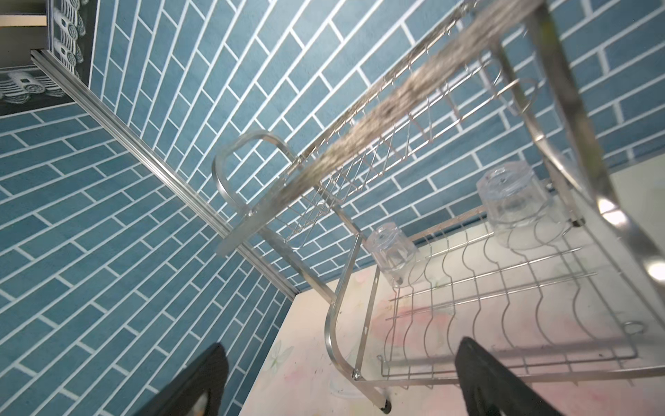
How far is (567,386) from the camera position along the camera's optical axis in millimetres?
244

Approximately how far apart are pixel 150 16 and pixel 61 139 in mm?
383

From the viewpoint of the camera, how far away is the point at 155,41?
0.51 m

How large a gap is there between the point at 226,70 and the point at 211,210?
427 millimetres

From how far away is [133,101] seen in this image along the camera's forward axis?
62.5 cm

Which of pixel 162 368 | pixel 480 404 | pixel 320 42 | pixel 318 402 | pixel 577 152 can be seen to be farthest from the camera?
pixel 162 368

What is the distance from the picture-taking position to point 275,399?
1.752 feet

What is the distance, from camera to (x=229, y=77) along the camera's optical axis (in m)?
0.51

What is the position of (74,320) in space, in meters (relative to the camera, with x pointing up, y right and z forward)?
(-0.199, -0.554, 0.489)

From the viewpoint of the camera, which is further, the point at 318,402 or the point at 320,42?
the point at 318,402

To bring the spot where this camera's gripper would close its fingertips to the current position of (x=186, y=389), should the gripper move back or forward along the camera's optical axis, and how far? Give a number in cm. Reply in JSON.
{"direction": "back", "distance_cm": 2.5}

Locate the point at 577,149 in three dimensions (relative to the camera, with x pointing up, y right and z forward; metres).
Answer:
(0.046, 0.171, 0.167)

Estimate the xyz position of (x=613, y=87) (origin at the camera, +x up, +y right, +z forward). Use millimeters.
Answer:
(183, 407, 346)

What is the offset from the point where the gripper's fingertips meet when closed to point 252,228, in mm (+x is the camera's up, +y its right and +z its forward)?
(41, -75, 112)

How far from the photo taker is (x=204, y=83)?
53.3cm

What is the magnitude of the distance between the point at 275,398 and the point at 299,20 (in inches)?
28.55

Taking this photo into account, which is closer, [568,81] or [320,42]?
[568,81]

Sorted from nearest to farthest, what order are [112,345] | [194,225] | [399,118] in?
1. [399,118]
2. [112,345]
3. [194,225]

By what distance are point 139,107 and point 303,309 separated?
0.70 metres

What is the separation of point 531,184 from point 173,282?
31.65 inches

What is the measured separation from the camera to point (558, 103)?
0.15 metres

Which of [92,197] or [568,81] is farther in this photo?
[92,197]

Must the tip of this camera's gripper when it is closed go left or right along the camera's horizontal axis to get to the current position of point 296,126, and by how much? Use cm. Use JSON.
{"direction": "left", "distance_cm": 9.2}

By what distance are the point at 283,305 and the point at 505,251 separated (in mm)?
714

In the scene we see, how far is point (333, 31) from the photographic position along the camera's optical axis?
40.5 centimetres

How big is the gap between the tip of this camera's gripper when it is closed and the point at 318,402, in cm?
45.1

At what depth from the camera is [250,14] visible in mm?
427
